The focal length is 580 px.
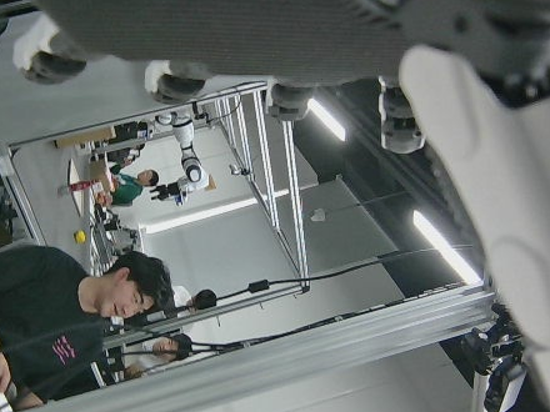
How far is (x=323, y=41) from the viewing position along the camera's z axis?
9.1 centimetres

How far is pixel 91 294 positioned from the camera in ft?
6.29

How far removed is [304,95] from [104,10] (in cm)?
10.4

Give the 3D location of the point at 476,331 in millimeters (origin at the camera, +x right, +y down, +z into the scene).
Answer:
(256, 160, 753)

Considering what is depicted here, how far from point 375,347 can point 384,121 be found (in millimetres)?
559

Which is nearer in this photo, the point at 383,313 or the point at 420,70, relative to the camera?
the point at 420,70

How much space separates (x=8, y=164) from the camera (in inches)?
88.61

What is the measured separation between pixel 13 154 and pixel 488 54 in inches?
98.41

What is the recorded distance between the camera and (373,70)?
9.6cm

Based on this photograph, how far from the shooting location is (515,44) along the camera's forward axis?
3.09 inches

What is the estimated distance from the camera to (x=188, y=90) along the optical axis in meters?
0.20

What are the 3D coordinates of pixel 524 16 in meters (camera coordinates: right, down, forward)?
(0.031, -0.024, 0.075)

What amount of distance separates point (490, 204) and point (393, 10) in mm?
36

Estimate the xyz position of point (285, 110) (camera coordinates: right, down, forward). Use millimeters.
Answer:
(4, -33, 202)

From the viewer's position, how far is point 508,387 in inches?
27.98

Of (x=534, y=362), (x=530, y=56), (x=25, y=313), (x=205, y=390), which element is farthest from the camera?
(x=25, y=313)

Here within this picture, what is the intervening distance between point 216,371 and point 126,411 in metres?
0.12

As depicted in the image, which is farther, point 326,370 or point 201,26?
point 326,370

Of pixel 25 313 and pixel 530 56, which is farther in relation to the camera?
pixel 25 313

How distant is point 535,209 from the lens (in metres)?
0.10

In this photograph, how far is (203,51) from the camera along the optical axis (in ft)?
0.31

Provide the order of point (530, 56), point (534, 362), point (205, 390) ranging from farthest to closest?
point (205, 390) → point (534, 362) → point (530, 56)

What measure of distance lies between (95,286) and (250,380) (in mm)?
1329
